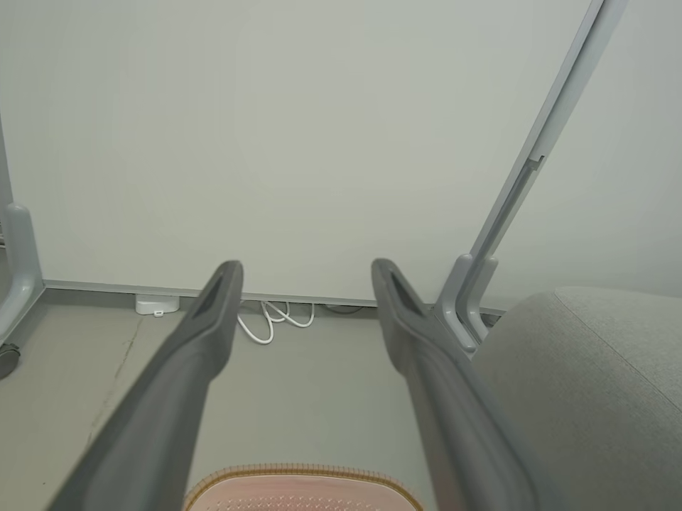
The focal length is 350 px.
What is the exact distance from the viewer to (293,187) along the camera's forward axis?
0.678 meters

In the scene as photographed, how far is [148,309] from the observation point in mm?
752

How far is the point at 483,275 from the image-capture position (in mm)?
925

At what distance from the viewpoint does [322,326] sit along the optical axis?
875 millimetres

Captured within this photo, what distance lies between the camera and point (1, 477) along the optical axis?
43.2cm

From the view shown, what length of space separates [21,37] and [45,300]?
527 millimetres

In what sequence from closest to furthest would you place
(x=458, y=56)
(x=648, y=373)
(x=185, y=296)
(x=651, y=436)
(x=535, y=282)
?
(x=651, y=436) → (x=648, y=373) → (x=458, y=56) → (x=185, y=296) → (x=535, y=282)

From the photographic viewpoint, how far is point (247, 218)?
691 millimetres

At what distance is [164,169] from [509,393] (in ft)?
2.348

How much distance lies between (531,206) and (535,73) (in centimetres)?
30.3

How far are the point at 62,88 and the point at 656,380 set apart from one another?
928 mm

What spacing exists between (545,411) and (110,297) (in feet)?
2.887

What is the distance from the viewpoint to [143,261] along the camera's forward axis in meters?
0.687

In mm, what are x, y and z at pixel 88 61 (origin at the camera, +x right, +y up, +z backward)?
(-389, 300, -488)

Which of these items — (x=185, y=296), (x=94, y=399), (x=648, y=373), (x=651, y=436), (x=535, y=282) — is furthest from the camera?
(x=535, y=282)

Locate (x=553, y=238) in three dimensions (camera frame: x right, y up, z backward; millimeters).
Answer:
(543, 43, -912)

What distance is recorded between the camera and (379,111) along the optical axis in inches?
25.19

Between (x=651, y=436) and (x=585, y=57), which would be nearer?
(x=651, y=436)

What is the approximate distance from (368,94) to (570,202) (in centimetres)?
58.0

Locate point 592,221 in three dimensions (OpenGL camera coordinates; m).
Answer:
(0.639, 0.086, -0.902)

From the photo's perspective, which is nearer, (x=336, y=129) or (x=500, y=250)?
(x=336, y=129)

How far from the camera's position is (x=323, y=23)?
21.37 inches
